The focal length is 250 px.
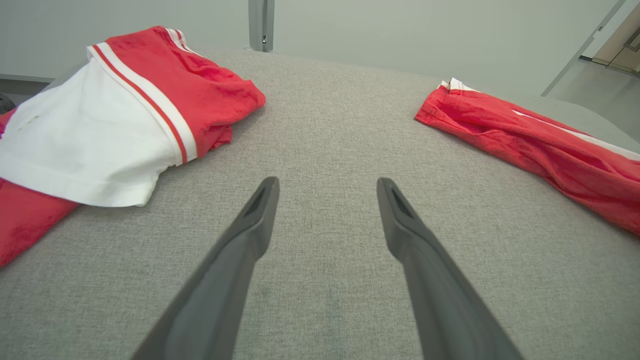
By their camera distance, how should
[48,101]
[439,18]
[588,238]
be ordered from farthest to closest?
[439,18] → [588,238] → [48,101]

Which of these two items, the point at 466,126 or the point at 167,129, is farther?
the point at 466,126

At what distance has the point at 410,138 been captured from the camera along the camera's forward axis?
0.873ft

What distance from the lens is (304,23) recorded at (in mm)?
618

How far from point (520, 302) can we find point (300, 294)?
0.562ft

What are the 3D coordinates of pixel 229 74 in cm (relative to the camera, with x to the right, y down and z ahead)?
(-9.5, -10.5, 25.7)

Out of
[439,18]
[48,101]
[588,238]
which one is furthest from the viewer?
[439,18]

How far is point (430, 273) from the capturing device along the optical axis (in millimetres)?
65

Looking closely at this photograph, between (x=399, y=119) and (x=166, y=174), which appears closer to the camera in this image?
(x=166, y=174)

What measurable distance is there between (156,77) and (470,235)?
0.960ft

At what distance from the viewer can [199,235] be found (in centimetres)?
16.9

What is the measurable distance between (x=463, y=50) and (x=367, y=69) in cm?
48.3

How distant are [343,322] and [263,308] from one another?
0.171 ft

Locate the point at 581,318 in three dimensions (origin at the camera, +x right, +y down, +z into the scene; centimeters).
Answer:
(21.6, 12.0, 18.4)

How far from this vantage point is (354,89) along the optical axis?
327 millimetres

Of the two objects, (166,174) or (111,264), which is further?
(166,174)

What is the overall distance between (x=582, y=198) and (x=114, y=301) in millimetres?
416

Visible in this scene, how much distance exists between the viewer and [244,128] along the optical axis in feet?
0.776

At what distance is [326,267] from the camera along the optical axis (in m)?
0.171

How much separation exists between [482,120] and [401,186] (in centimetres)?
14.1

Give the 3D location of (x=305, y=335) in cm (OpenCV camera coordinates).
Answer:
(-0.9, 10.1, 14.9)

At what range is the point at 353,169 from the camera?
224mm

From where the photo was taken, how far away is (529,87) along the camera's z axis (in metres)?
0.784
